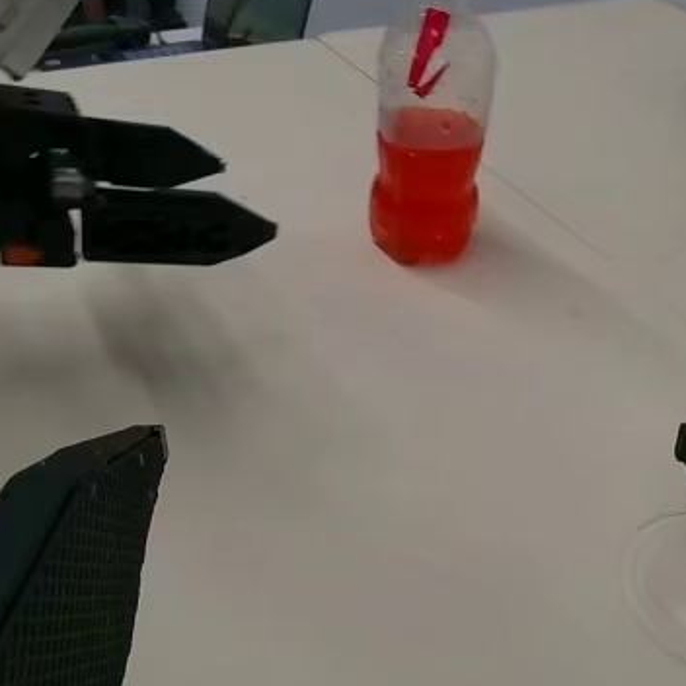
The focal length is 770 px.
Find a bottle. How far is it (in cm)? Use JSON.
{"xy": [437, 55], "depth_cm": 33.8}
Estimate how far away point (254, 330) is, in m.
0.366
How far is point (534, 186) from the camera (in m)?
0.488
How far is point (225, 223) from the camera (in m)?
0.288
